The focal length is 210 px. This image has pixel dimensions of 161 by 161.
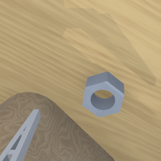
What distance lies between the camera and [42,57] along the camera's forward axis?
177 mm

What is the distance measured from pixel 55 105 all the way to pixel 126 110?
0.219 ft

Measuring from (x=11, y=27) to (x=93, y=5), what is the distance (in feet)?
0.219

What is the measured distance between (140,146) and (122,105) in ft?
0.188

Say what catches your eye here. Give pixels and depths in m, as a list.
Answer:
- nut [100,103]: 0.182 m

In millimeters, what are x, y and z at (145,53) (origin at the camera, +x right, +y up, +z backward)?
(52, 22, -161)

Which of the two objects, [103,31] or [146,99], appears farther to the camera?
[146,99]

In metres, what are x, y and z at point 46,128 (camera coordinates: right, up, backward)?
(-0.027, -0.039, -0.172)

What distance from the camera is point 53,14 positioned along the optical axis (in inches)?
6.20

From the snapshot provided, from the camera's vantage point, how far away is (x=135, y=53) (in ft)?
0.531

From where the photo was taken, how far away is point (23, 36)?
0.558ft

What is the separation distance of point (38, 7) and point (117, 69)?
77 mm

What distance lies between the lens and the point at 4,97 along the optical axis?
20.5 centimetres

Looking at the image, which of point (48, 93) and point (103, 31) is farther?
point (48, 93)

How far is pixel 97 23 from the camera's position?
0.155 m

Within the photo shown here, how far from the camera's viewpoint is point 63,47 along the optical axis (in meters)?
0.170

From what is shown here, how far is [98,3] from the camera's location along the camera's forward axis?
14.8 centimetres
